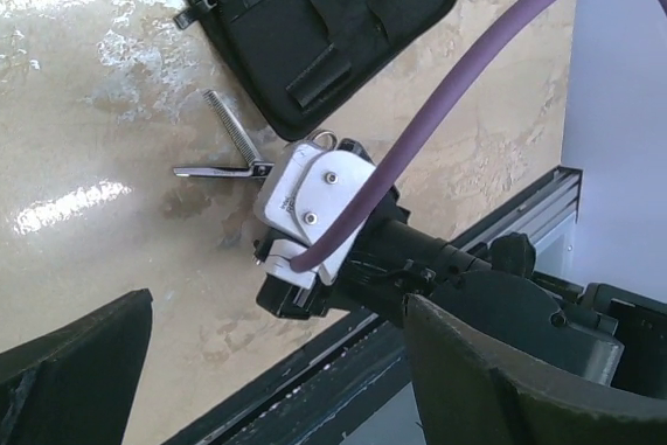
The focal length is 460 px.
**How far left/right must the TCP travel to sit in line with the scissors at column 258, row 167? A rough figure will do.**
left: 2 centimetres

**How far would my fingertips travel in a straight line to get to the case? A rough figure will do.**
25 centimetres

**Advance the TCP 12 centimetres along its approach direction: would it remain short of the scissors at column 258, row 167? Write 1 for yes and 0 for no.**
1

